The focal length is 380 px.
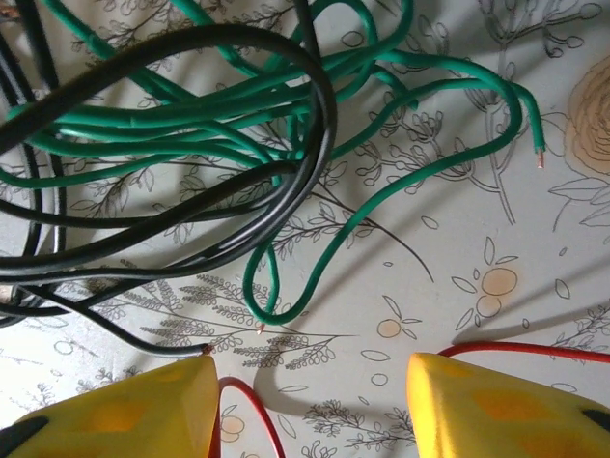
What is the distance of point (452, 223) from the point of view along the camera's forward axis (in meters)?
0.125

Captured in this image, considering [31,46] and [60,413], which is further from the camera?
[31,46]

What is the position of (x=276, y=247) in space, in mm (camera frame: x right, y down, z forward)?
(-9, 6, 126)

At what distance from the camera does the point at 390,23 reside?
10.6cm

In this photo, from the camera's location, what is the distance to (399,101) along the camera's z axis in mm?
109

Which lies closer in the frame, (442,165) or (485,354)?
(442,165)

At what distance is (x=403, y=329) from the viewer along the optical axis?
0.138 metres

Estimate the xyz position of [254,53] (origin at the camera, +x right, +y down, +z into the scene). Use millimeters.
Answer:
(-14, -50, 107)

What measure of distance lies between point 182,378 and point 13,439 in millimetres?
28

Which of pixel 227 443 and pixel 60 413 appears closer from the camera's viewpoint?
pixel 60 413

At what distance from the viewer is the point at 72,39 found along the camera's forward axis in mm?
105

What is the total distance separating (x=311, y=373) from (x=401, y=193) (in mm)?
75

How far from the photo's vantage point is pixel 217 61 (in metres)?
0.108

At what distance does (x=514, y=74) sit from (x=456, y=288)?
7.1 cm

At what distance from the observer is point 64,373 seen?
138 mm

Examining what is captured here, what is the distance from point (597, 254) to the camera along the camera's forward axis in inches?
5.15

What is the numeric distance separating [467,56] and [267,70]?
2.31 inches

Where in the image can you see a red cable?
(537, 351)
